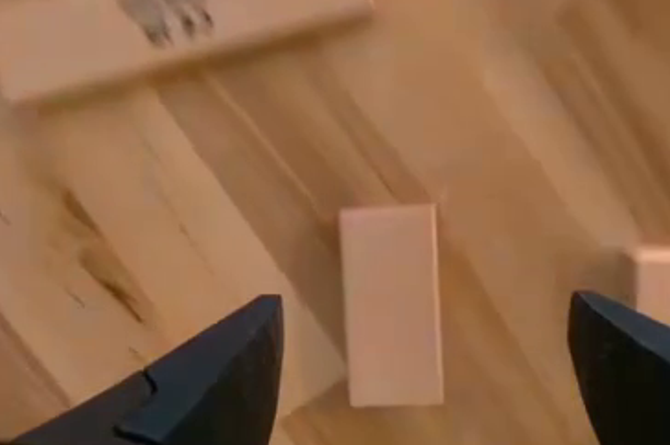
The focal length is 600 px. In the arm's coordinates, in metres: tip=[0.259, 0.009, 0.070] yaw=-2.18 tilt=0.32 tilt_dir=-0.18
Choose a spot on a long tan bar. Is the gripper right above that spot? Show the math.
Long tan bar: pixel (177, 8)
Spot straight below the gripper: (442, 254)
Error right in the picture ≈ -0.085 m
Error up in the picture ≈ 0.078 m
Picture right, in the arm's axes = (cos(yaw), sin(yaw)) = (cos(-2.18), sin(-2.18)) = (-0.572, -0.820)
Picture up, in the arm's axes = (-sin(yaw), cos(yaw)) = (0.820, -0.572)
Move = error right × picture right + error up × picture up = -0.085 × (-0.572, -0.820) + 0.078 × (0.820, -0.572) = (0.113, 0.025) m
Target = tip + move = (0.259, 0.009) + (0.113, 0.025) = (0.372, 0.034) m
Distance to move = √(0.113² + 0.025²) = 0.116 m
Lined up (within 0.02 m)? 0.116 ≥ 0.02, so no
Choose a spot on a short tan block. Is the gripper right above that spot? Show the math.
Short tan block: pixel (392, 304)
Spot straight below the gripper: (442, 254)
Error right in the picture ≈ -0.016 m
Error up in the picture ≈ -0.016 m
Picture right, in the arm's axes = (cos(yaw), sin(yaw)) = (cos(-2.18), sin(-2.18)) = (-0.572, -0.820)
Picture up, in the arm's axes = (-sin(yaw), cos(yaw)) = (0.820, -0.572)
Move = error right × picture right + error up × picture up = -0.016 × (-0.572, -0.820) + (-0.016) × (0.820, -0.572) = (-0.004, 0.022) m
Target = tip + move = (0.259, 0.009) + (-0.004, 0.022) = (0.255, 0.031) m
Distance to move = √((-0.004)² + 0.022²) = 0.022 m
Lined up (within 0.02 m)? 0.022 ≥ 0.02, so no
